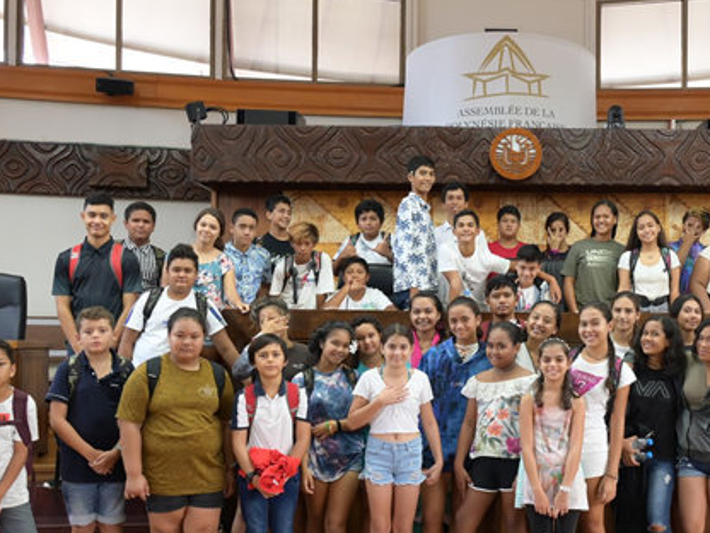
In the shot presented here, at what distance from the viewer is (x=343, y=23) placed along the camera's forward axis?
30.9ft

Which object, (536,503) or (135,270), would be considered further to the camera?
(135,270)

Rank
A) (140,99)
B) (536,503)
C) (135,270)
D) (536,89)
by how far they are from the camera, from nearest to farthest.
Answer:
(536,503)
(135,270)
(536,89)
(140,99)

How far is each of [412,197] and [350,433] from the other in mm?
1652

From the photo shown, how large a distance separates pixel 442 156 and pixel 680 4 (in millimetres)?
4042

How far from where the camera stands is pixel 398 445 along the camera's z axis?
3.49 m

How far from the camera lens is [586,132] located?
22.9 ft

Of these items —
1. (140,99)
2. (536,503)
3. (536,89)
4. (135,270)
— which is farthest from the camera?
(140,99)

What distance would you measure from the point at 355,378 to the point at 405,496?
621mm

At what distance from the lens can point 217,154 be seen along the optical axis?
722 centimetres

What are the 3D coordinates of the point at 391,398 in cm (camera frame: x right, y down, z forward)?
(16, 58, 347)

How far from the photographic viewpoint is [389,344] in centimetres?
350

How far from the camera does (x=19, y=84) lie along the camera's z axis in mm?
8546

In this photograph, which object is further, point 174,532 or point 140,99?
point 140,99

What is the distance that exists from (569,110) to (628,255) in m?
2.70

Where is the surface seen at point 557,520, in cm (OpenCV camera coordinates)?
(85, 107, 324)

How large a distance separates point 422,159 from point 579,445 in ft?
7.22

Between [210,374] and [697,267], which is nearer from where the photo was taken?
[210,374]

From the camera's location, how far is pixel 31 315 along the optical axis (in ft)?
26.9

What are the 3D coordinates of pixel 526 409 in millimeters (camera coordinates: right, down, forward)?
(717, 596, 3270)

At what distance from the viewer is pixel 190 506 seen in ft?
11.4

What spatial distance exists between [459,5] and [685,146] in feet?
11.7

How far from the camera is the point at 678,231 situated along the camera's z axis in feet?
23.8
